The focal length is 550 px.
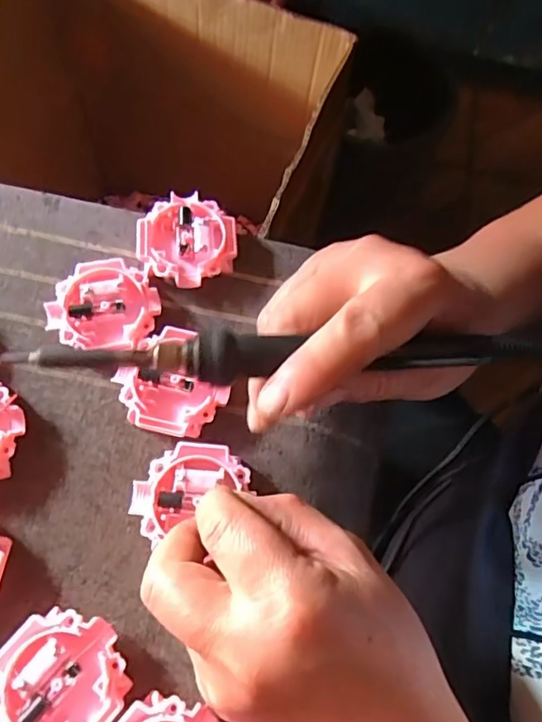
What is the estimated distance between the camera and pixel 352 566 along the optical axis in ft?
0.71

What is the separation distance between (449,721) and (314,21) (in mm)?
639

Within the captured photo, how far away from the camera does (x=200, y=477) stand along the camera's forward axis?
0.836 ft

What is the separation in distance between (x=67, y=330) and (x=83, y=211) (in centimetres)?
7.9

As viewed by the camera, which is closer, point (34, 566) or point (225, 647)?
point (225, 647)

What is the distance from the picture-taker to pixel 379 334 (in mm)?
198

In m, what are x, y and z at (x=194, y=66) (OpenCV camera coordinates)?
(-0.099, -0.381, 0.717)

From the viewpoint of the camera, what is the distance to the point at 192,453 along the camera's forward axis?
0.853 feet

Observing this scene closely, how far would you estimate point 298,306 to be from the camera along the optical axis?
22.5 cm

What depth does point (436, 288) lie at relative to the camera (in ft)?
0.70

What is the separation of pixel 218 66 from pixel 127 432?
0.59 m

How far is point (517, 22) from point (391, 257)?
1.16 metres

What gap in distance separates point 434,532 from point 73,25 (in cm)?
74.6

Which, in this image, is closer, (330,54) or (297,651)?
(297,651)

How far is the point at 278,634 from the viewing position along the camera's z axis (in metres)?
0.18

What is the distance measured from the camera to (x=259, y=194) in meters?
0.90

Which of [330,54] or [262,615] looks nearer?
[262,615]

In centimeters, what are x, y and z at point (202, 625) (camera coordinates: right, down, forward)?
(-2.3, 9.1, 19.0)

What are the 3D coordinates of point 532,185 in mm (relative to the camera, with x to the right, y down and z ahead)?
(587, -394, 1244)

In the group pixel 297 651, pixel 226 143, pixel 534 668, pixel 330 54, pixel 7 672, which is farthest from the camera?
pixel 226 143

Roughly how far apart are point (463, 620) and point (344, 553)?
130mm

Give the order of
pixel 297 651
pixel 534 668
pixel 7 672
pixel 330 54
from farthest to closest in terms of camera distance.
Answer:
1. pixel 330 54
2. pixel 534 668
3. pixel 7 672
4. pixel 297 651

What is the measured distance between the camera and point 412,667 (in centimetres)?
20.4
